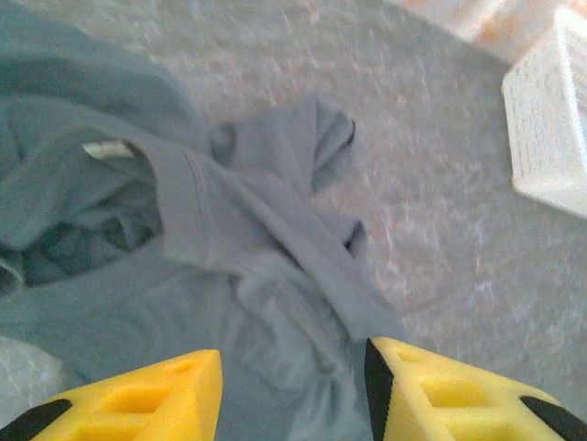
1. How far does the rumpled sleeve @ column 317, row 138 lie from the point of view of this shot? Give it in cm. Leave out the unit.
35.0
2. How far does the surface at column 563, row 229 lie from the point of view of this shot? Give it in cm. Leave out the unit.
54.3
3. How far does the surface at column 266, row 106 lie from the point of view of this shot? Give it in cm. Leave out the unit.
35.2
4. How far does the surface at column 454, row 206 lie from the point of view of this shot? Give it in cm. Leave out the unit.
44.2
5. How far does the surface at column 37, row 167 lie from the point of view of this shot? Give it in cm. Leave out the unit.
19.7
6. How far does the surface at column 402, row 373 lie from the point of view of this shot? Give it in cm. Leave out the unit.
7.2
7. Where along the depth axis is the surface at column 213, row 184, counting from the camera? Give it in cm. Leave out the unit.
22.0
